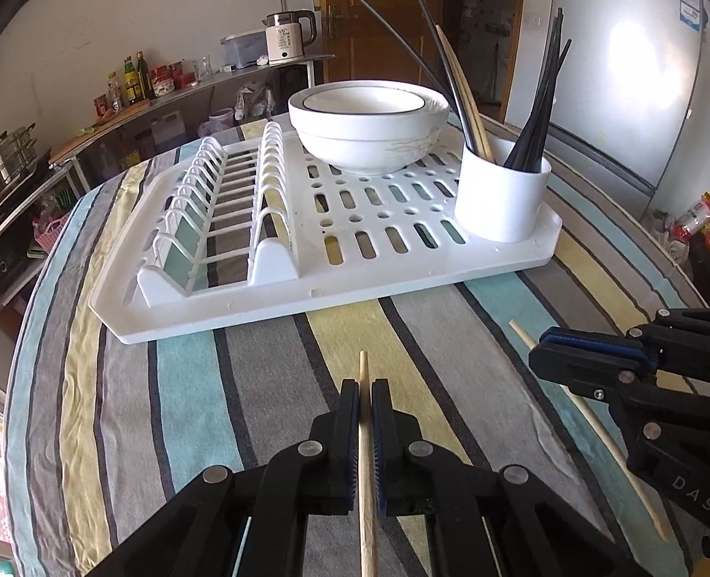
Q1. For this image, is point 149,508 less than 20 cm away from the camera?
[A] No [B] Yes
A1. B

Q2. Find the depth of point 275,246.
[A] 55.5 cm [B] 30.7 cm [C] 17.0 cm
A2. C

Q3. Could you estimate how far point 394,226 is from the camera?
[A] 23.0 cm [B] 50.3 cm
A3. A

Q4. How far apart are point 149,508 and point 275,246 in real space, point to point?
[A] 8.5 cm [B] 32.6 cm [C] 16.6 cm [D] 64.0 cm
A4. C

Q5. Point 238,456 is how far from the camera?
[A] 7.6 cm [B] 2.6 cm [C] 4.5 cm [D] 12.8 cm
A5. D

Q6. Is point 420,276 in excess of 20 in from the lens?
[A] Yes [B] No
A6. B

